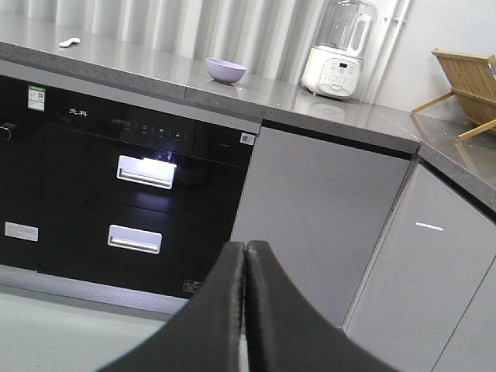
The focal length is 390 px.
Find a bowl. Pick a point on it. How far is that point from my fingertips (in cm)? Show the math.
Where the fingertips would meet: at (248, 271), depth ≈ 12.0 cm
Bowl: at (225, 71), depth ≈ 121.2 cm
Ahead = object depth − fingertip depth = 121.2 − 12.0 = 109.2 cm
Right of the fingertips ≈ -7.2 cm
Down from the fingertips ≈ -35.7 cm
Distance = √(ahead² + right² + down²) = √(109.2² + (-7.2)² + (-35.7)²) = 115.1 cm
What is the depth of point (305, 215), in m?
1.24
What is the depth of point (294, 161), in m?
1.16
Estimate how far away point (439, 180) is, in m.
1.02
